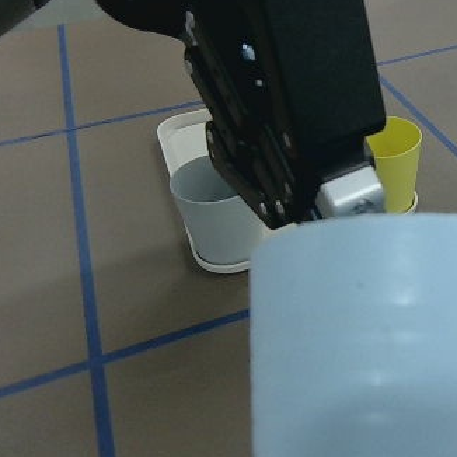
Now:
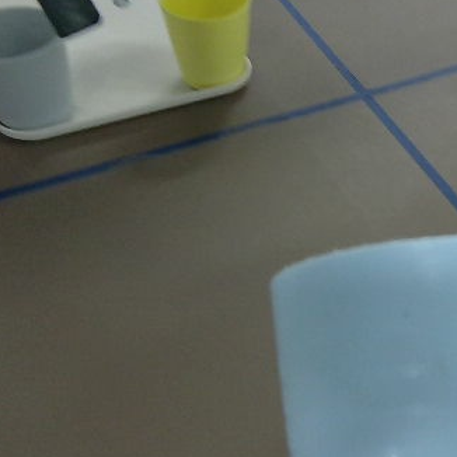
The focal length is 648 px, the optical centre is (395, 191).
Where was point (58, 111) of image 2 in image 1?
[250, 247]
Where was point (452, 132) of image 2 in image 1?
out of view
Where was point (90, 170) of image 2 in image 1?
hidden
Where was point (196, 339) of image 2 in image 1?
out of view
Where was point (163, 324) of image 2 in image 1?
out of view
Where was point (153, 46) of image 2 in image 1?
hidden
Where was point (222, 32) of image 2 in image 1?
[396, 169]
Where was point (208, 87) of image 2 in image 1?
hidden
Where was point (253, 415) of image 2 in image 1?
out of view
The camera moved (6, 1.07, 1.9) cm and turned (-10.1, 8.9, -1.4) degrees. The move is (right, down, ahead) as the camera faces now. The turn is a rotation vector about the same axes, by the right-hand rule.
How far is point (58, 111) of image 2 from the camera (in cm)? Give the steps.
Same point in image 1: (250, 247)
Lens distortion: small
With the camera's turn undone = (250, 247) rotated by (10.1, -8.9, 1.4) degrees = (139, 127)
Parallax in x = 139 - 58 = 81 px
Pixels from centre = 139 - 395 = -256 px
Depth = (focal length * move right - pixels from centre * move ahead) / parallax = (648 * 6 - (-256) * 1.9) / 81 = (3888 - (-486.4)) / 81 = 4374.4 / 81 = 54.0 cm
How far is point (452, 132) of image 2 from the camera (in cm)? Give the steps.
Same point in image 1: out of view, so can't triangulate
Depth ≈ 59.2 cm
